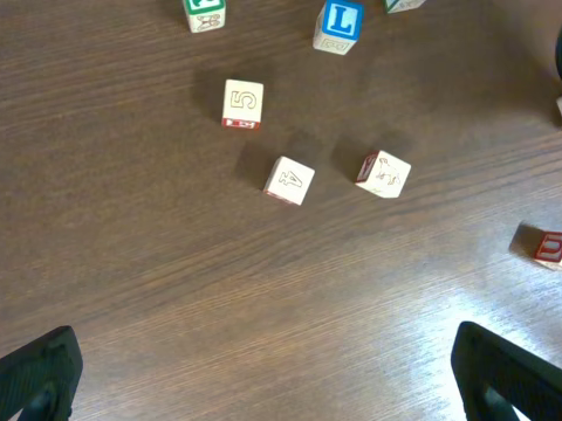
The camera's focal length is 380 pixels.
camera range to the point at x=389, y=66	34.8 centimetres
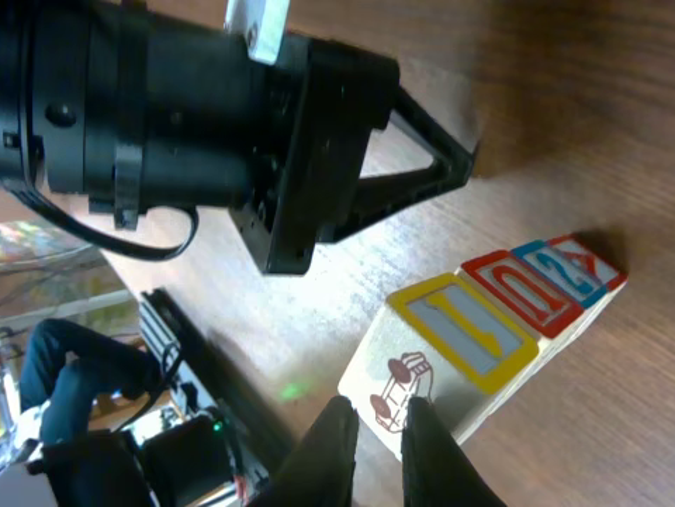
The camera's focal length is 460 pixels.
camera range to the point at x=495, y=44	18.9 centimetres
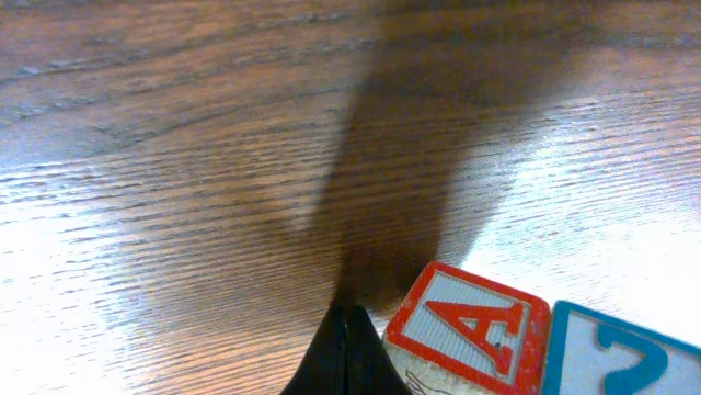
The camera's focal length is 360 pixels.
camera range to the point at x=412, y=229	8.9 centimetres
